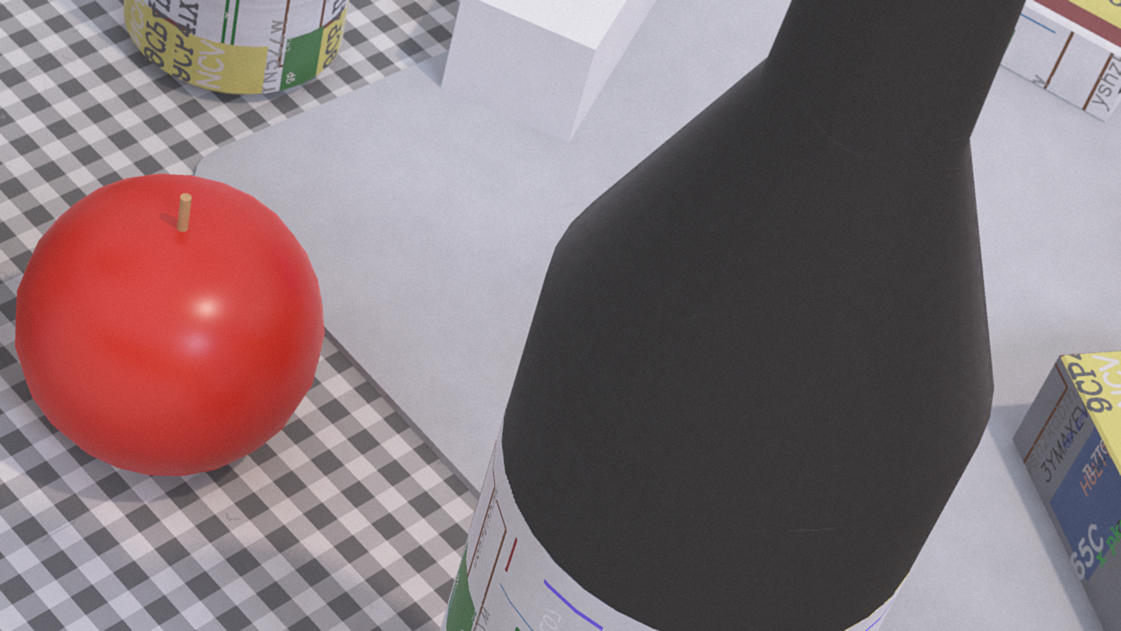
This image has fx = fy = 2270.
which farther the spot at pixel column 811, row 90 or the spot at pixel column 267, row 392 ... The spot at pixel column 267, row 392
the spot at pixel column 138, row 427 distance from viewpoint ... 517 millimetres
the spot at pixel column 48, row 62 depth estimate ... 643 millimetres
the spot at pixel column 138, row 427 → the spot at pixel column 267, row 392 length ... 31 millimetres
